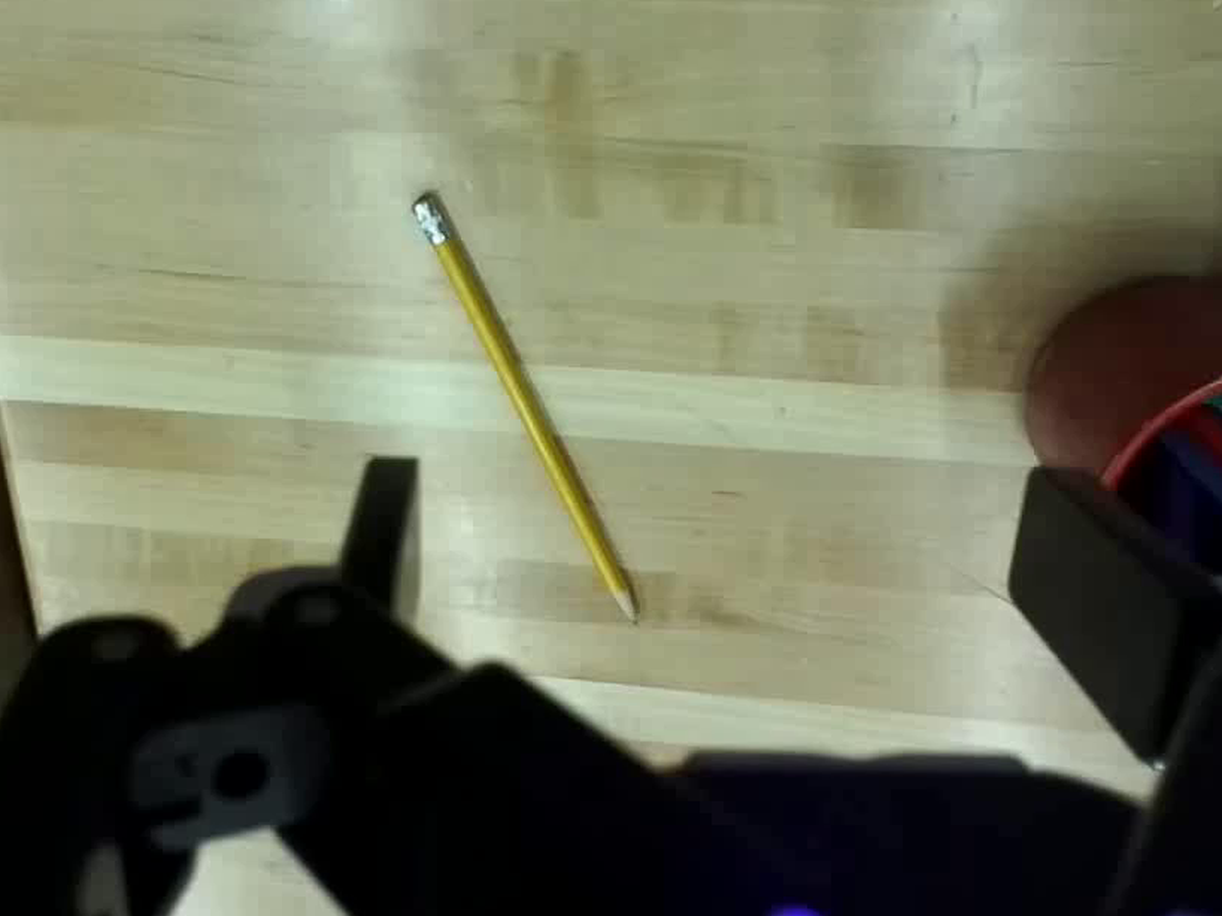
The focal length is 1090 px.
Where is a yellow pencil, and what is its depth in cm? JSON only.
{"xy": [431, 217], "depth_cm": 35.7}
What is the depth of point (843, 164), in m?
0.337
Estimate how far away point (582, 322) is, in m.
0.369
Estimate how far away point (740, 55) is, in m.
0.328
